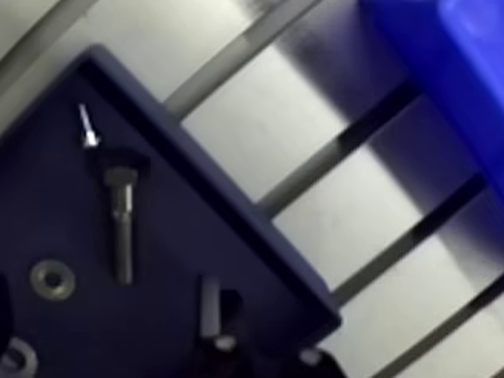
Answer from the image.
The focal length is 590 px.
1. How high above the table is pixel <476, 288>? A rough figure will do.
0 centimeters.
